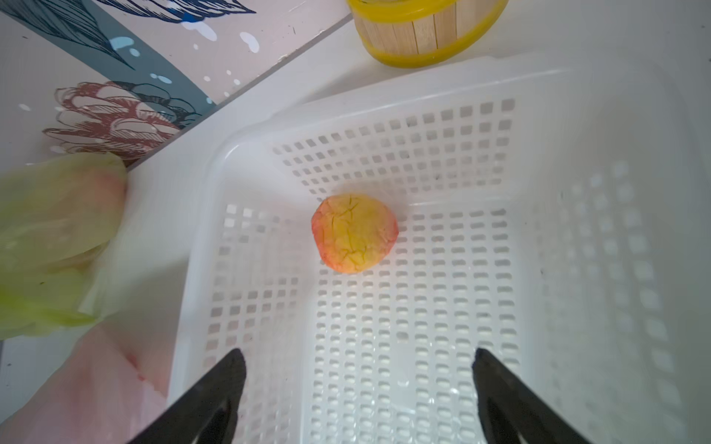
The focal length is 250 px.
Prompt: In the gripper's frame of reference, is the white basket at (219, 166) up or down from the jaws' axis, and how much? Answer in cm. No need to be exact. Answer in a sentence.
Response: The gripper should go 4 cm up.

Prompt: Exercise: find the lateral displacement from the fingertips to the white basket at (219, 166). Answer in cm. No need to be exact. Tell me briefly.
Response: Should be 11 cm to the left.

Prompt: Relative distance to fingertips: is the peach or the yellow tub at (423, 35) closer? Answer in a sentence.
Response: The answer is the peach.

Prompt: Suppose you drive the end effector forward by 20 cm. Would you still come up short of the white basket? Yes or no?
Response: no

